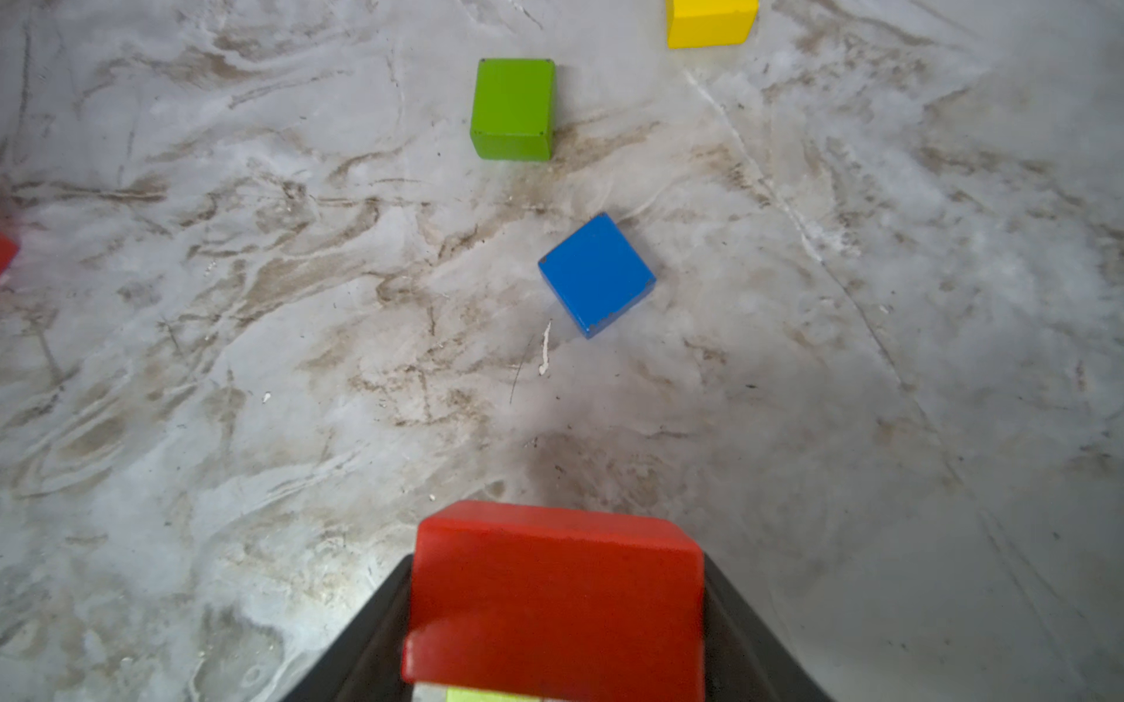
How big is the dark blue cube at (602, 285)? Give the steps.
Real size: about 3.1 cm
Edges: (567, 238), (623, 312)
Size in pixels = sqrt((623 - 567)^2 + (312 - 238)^2) = 93 px
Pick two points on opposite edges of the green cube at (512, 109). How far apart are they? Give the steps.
Real size: about 3.0 cm
Edges: (473, 107), (552, 111)
Size in pixels = sqrt((552 - 473)^2 + (111 - 107)^2) = 79 px
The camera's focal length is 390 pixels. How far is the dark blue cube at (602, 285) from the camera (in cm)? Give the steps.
Depth = focal length * real size / size in pixels = 390 * 3.1 / 93 = 13.0 cm
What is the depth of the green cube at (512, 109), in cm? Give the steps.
Depth = focal length * real size / size in pixels = 390 * 3.0 / 79 = 14.8 cm
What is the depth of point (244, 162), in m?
0.171
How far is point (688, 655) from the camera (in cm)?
7.5
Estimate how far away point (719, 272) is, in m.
0.146
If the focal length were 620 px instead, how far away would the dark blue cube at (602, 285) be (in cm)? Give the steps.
Depth = focal length * real size / size in pixels = 620 * 3.1 / 93 = 20.7 cm
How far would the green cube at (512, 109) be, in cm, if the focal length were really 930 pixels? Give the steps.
Depth = focal length * real size / size in pixels = 930 * 3.0 / 79 = 35.3 cm
